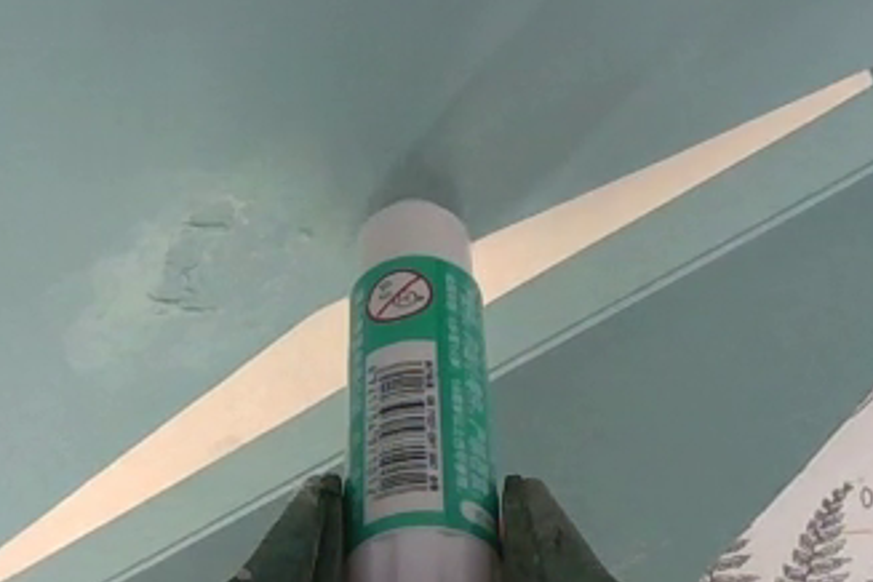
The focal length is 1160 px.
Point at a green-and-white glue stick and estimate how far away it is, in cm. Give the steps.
Position in the image: (417, 481)
Opposite edges: (351, 453), (489, 453)
Size in pixels = 489 - 351 = 138 px
Real size: about 1.7 cm
Depth = focal length * real size / size in pixels = 1160 * 1.7 / 138 = 14.3 cm
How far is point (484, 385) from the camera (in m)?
0.153
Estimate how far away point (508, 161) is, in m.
0.183
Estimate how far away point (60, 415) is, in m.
0.203
